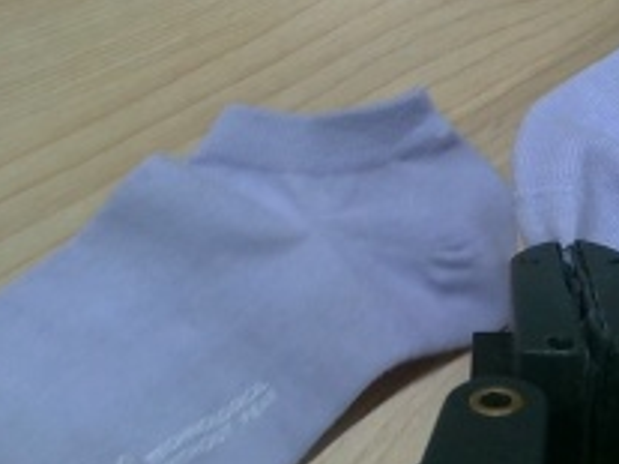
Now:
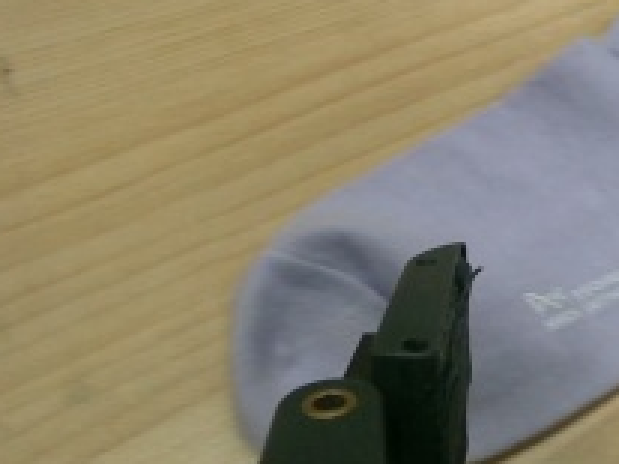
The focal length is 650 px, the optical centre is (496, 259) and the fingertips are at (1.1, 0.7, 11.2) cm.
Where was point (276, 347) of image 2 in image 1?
out of view
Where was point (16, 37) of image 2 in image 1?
out of view
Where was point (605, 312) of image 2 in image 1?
out of view
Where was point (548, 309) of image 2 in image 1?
out of view
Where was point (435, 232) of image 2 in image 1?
out of view
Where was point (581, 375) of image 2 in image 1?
out of view
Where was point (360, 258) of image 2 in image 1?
out of view
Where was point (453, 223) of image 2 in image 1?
[13, 397]
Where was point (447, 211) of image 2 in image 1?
[8, 382]
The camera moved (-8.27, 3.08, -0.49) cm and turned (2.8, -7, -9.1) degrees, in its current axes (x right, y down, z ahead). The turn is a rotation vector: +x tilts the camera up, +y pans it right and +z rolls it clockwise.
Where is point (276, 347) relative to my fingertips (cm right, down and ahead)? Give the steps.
In image 1: out of view, so can't triangulate
Depth by eye ≈ 14.0 cm
Right of the camera = (x - centre x) * depth / focal length = (276 - 496) * 14.0 / 650 = -4.7 cm
Down from the camera = (y - centre y) * depth / focal length = (347 - 259) * 14.0 / 650 = 1.9 cm
From the fingertips = (right, down, depth) - fingertips = (-4.7, 1.9, 14.0) - (1.1, 0.7, 11.2) = (-5.8, 1.2, 2.8) cm
Between the fingers? no
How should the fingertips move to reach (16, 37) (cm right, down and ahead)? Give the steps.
In image 1: out of view, so can't triangulate
Depth by eye ≈ 18.1 cm
Right of the camera ≈ -13.5 cm
Down from the camera ≈ -6.3 cm
From the fingertips = (right, down, depth) - fingertips = (-13.5, -6.3, 18.1) - (1.1, 0.7, 11.2) = (-14.6, -7.0, 6.9) cm
Between the fingers? no
